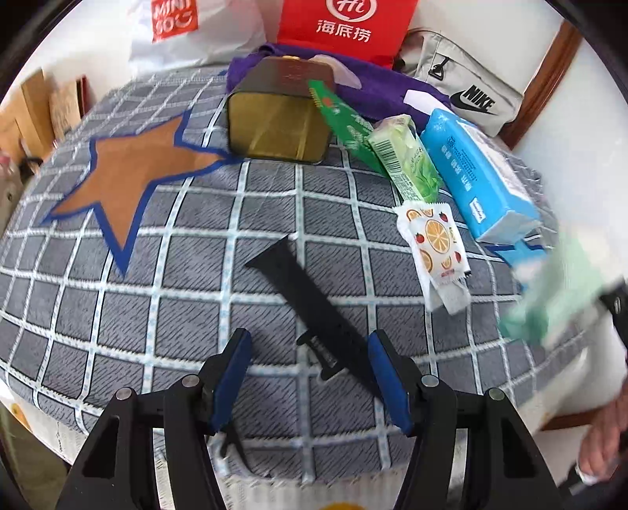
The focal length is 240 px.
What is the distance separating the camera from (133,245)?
0.126 metres

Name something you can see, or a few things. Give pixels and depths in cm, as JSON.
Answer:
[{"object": "checked bedcover", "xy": [188, 298], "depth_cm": 12.2}, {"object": "black watch strap", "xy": [310, 298], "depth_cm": 13.6}, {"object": "green tissue pack", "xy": [404, 157], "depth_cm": 15.8}, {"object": "dark box", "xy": [279, 118], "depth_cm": 14.7}, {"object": "blue tissue pack", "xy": [483, 177], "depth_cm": 16.7}, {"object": "orange-print sachet", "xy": [432, 243], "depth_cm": 15.0}]

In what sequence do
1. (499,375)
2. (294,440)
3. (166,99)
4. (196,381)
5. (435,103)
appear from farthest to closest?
(435,103)
(166,99)
(499,375)
(294,440)
(196,381)

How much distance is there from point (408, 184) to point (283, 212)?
0.097 metres

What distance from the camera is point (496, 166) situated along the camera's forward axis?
0.556 feet

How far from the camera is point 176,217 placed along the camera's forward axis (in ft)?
0.458

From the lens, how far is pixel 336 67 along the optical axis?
25.9cm

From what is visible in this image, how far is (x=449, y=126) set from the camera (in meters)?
0.193

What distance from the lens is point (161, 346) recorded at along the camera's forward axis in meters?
0.108

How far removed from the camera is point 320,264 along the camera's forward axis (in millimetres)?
146

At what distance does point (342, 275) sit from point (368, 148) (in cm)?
9.6

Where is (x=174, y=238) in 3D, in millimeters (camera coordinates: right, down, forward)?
(-85, -21, 133)

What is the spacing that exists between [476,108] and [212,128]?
1.752 feet

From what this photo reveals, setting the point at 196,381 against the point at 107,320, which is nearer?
the point at 196,381

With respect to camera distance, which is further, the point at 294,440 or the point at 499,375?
the point at 499,375

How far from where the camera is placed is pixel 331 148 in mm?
204

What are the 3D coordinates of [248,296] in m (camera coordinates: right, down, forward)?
(-0.034, 0.013, 0.130)

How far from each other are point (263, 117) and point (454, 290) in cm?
18.6
